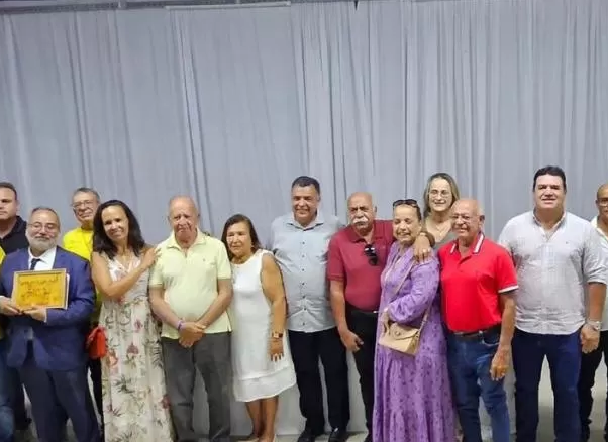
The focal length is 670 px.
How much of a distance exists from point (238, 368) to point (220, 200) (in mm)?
2891

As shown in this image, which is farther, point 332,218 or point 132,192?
point 132,192

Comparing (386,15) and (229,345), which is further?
(386,15)

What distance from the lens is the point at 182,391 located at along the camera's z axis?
3331 mm

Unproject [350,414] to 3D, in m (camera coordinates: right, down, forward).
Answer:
(0.26, 1.06, 3.60)

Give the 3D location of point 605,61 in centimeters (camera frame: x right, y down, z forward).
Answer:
(250, -133, 539)

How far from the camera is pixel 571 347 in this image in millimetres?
2818

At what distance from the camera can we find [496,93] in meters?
5.57

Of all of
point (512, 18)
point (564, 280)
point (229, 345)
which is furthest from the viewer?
point (512, 18)

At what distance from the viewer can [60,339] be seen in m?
3.16

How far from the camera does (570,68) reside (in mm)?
5439

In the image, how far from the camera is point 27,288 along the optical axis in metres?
3.14

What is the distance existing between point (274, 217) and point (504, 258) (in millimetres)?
3532

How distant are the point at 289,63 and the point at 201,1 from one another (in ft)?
2.96

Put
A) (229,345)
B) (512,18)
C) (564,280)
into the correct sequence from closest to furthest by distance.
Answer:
(564,280)
(229,345)
(512,18)

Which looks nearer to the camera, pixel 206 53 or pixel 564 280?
pixel 564 280

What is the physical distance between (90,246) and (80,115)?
299 centimetres

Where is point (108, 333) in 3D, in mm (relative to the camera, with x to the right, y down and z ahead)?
(-913, 535, 3233)

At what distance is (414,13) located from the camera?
5586 mm

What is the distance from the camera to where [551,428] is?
3.46 meters

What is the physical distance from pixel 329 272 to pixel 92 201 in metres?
1.39

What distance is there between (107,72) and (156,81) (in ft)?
1.42

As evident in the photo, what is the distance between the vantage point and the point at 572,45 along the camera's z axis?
17.8 ft
